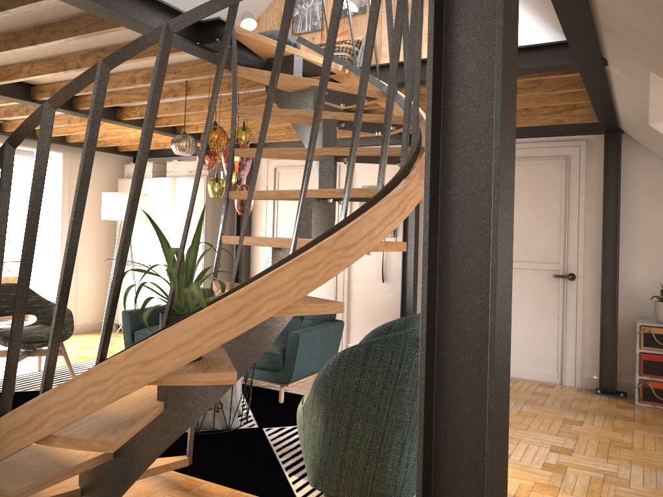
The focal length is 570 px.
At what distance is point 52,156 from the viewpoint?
6911 mm

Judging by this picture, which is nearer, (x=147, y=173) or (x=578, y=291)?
(x=578, y=291)

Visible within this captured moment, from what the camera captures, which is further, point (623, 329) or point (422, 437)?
point (623, 329)

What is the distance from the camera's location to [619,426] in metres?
4.22

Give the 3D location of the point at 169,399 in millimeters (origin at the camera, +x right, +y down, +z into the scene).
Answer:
(-667, 722, 2360)

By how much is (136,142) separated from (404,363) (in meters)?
5.31

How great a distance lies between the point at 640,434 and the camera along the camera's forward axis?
4.07 metres

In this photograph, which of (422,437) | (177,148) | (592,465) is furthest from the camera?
(177,148)

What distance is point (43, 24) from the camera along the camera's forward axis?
10.5ft

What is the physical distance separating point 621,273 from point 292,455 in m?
3.48

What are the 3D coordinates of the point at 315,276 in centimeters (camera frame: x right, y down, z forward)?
(-6, 19, 204)

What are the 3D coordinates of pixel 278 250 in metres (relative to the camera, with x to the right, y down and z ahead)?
(-0.23, 0.12, 2.50)

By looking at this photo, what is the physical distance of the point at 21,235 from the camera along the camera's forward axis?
22.6ft

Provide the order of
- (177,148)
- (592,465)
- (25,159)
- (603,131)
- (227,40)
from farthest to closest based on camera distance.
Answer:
(25,159) > (603,131) > (177,148) > (592,465) > (227,40)

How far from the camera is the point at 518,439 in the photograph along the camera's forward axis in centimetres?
389

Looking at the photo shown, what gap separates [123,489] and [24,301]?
0.93 meters

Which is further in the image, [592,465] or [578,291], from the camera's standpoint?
[578,291]

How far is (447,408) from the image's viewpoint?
42.7 inches

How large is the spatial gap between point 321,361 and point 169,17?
3002mm

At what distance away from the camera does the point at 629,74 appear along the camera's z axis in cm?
309

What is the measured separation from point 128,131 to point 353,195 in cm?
469

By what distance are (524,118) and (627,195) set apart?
1176 mm

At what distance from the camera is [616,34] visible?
2605mm
